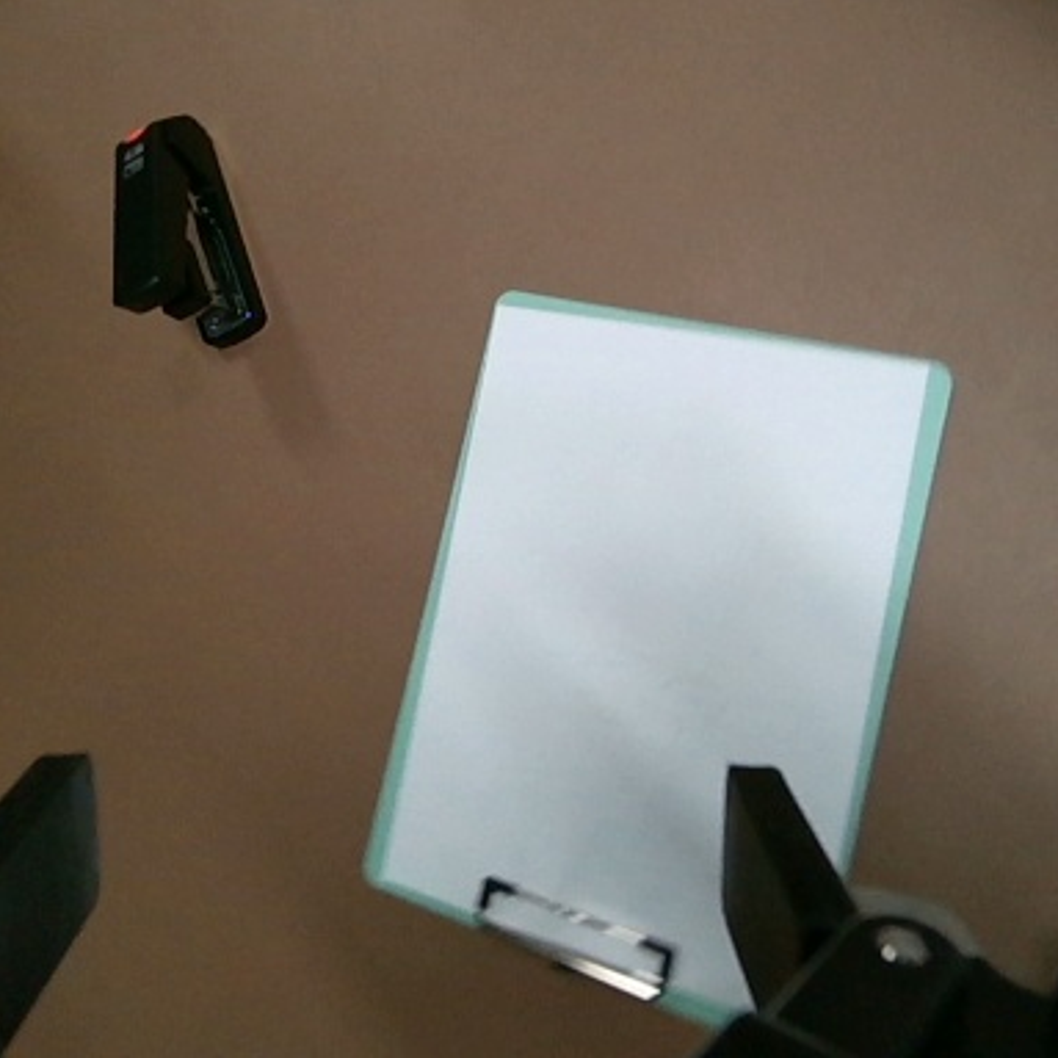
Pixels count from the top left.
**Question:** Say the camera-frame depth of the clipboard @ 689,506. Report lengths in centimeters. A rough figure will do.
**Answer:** 51 centimeters

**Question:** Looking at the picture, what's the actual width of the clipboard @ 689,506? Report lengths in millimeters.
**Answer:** 220 millimeters

